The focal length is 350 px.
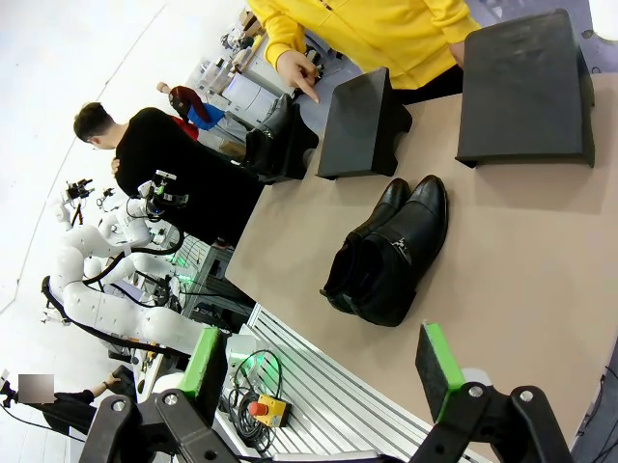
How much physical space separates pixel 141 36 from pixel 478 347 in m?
5.734

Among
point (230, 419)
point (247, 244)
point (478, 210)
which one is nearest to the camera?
point (478, 210)

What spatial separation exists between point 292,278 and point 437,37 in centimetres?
72.4

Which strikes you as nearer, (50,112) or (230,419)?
(230,419)

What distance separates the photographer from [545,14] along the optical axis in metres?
0.369

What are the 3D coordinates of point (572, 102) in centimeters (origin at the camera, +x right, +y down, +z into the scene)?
(34.3, -17.8, 34.1)

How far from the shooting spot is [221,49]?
4.947 meters

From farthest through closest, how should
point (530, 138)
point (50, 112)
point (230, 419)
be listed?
point (50, 112), point (230, 419), point (530, 138)

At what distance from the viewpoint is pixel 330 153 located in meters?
0.826

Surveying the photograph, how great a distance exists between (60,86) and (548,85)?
5.680 metres

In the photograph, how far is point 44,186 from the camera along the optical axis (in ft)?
13.491

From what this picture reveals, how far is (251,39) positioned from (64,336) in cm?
484.9

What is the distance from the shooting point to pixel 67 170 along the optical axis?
425.7cm

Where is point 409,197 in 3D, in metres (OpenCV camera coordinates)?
(0.175, -0.072, 0.592)

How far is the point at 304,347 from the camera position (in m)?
0.942

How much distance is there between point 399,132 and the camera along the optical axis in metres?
0.763

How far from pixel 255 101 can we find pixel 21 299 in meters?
4.390

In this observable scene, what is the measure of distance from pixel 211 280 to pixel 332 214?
165.0 cm

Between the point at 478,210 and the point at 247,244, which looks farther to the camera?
the point at 247,244

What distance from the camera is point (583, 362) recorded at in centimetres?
28.9

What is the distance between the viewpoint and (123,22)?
13.223 feet

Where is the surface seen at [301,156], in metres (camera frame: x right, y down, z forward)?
(-0.025, -0.256, 1.077)

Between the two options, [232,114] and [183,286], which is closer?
[183,286]
